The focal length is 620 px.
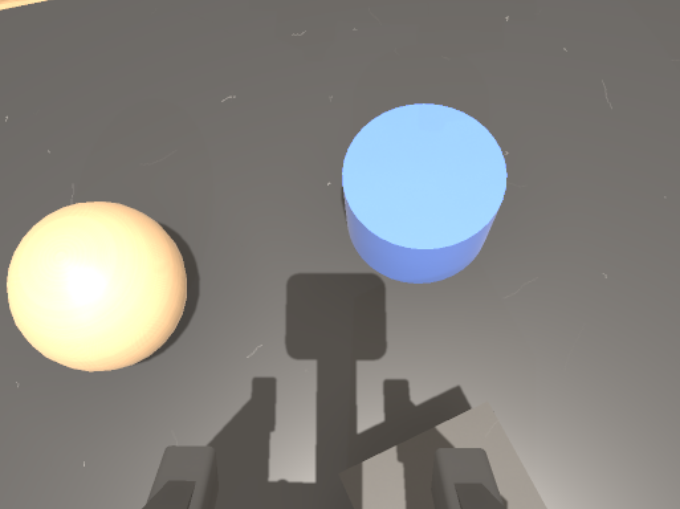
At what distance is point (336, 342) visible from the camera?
26.4 cm

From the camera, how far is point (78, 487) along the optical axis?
0.816 feet

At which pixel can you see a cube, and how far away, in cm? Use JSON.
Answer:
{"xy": [408, 508], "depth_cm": 19.0}

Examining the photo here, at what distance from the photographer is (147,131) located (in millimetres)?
307

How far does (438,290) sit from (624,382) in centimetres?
8.2

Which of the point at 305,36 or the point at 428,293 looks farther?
the point at 305,36

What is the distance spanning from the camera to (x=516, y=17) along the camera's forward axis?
0.317 metres

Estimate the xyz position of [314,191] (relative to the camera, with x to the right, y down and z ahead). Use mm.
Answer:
(-12, -29, 290)

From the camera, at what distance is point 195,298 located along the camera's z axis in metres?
0.275

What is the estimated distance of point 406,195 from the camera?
0.792 ft

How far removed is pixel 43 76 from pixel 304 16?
0.456ft

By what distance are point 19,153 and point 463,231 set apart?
8.73 inches

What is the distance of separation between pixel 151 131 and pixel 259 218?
0.073 metres

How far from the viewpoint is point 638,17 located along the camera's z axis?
313 millimetres

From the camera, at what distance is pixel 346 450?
0.815 feet

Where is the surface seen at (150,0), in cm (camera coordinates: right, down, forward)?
(-10.1, -13.6, 33.6)

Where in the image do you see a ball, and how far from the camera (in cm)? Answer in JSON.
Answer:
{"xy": [97, 286], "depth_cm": 21.2}

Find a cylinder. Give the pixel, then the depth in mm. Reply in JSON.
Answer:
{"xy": [422, 191], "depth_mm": 242}
